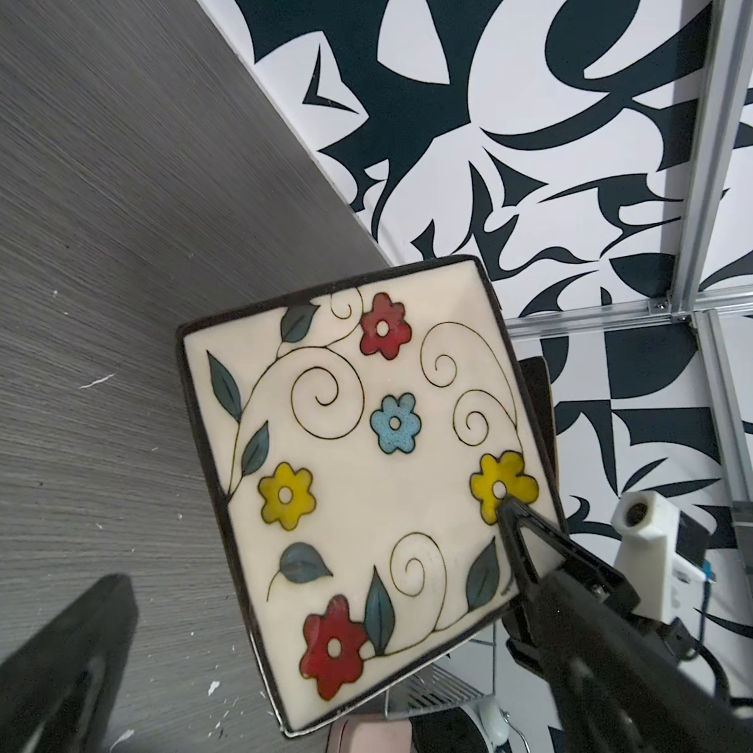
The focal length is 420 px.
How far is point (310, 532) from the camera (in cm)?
23.8
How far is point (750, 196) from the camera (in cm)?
53.8
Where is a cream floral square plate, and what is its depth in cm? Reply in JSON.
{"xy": [362, 419], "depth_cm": 25.8}
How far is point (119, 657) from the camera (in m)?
0.09
